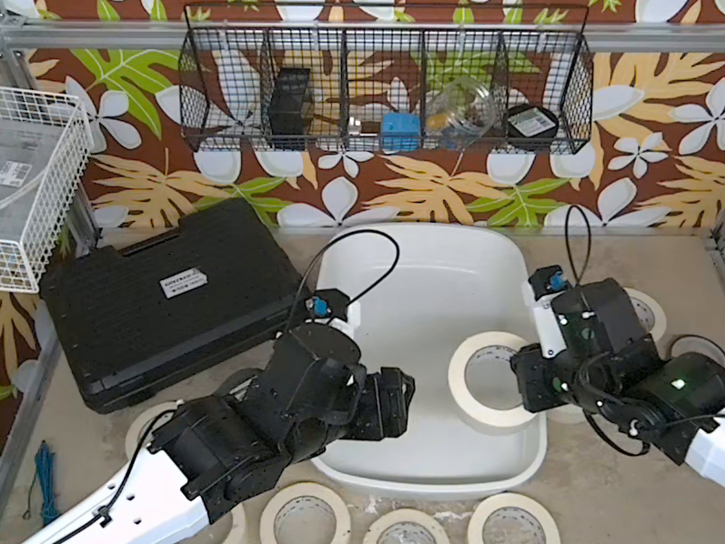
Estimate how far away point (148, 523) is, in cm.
45.6
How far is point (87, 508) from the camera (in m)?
0.459
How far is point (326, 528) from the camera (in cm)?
88.2
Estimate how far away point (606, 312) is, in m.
0.575
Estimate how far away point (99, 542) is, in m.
0.445
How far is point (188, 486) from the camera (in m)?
0.475
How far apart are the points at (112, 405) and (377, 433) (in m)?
0.507
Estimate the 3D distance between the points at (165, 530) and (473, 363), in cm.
44.4
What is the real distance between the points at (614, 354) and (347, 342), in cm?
23.2
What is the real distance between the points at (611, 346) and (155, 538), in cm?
39.5
